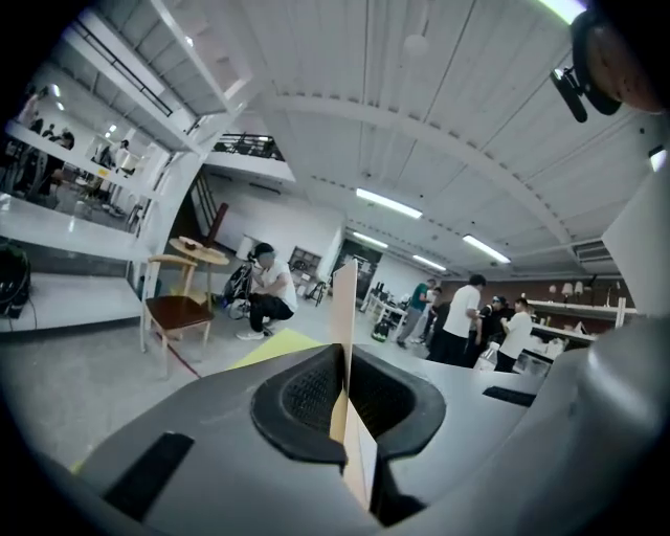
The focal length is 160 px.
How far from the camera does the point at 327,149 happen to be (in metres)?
2.37

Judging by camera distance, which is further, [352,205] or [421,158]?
[352,205]

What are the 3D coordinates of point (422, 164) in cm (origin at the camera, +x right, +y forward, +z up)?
(120.2, 193.6, 149.8)

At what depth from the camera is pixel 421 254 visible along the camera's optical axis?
207.42 inches

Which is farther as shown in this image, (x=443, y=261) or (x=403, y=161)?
(x=443, y=261)

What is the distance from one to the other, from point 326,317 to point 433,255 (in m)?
4.29

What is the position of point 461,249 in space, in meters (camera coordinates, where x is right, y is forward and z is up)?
(3.377, 3.796, 0.478)

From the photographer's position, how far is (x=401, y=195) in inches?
113.23

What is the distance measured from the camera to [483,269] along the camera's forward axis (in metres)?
4.13

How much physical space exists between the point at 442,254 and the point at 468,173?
367.5 cm

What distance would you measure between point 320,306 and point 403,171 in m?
3.74

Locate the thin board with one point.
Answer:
[342, 305]

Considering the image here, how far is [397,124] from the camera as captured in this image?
1.30m

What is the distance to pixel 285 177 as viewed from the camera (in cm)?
356.1

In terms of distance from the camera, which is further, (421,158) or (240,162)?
(240,162)

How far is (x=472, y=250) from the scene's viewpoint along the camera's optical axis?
11.475ft

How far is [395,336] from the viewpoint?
3437mm

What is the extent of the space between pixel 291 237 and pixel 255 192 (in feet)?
6.77
